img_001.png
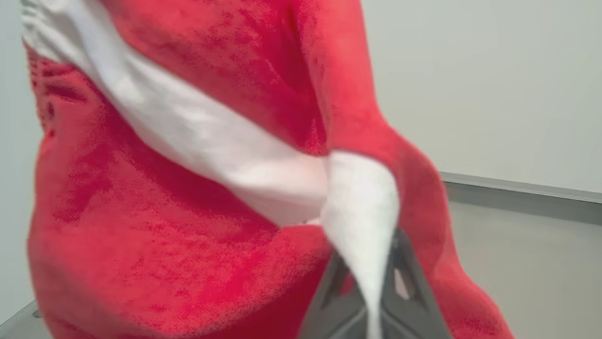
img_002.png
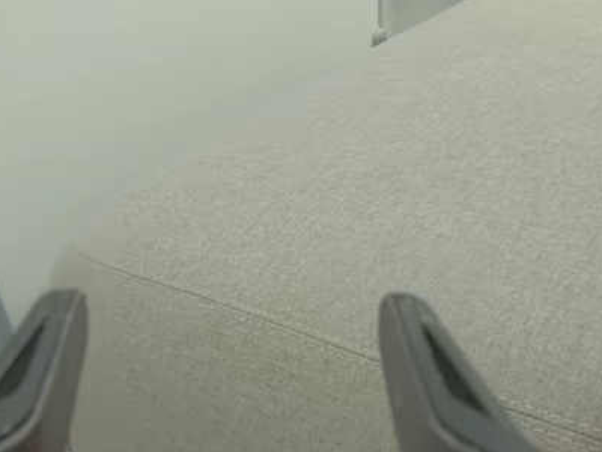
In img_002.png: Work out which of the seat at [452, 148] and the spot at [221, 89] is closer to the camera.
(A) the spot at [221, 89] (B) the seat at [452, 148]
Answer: B
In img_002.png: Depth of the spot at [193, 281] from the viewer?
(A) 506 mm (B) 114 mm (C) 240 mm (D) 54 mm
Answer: A
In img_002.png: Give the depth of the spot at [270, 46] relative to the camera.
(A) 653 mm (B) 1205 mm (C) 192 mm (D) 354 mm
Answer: B
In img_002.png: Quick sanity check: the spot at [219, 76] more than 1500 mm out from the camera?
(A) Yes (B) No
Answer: B
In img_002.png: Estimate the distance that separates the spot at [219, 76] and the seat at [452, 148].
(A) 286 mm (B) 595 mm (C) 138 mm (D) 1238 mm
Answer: B
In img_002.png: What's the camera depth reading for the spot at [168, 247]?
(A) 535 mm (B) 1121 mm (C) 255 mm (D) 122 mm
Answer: A
